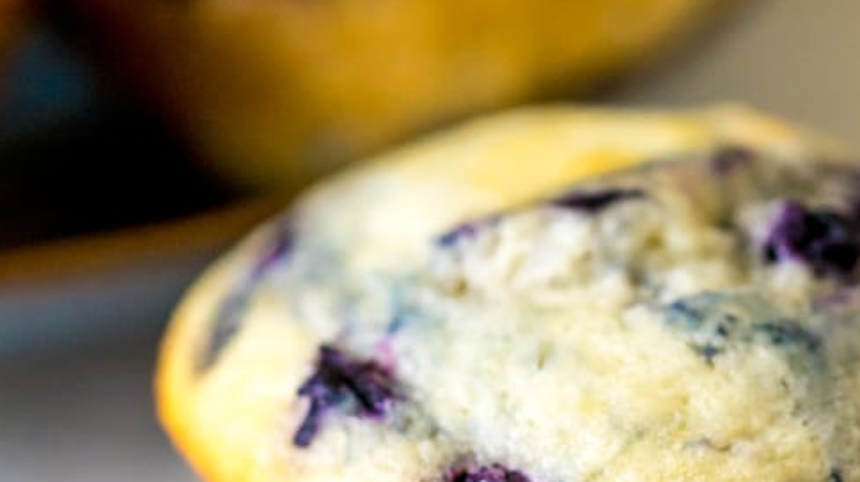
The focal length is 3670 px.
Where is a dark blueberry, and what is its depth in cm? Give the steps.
Pixel: (243, 296)
Endpoints: (195, 371), (288, 224)
Apparent size = sqrt((288 - 195)**2 + (371 - 224)**2) = 174 px
Actual size ~ 1.5 cm
Depth = focal length * actual size / apparent size = 3670 * 1.5 / 174 = 31.6 cm
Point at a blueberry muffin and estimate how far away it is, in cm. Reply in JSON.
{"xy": [617, 477], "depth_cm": 28.1}
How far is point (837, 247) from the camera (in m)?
0.296
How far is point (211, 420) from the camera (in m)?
0.299
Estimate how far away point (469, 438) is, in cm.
28.6
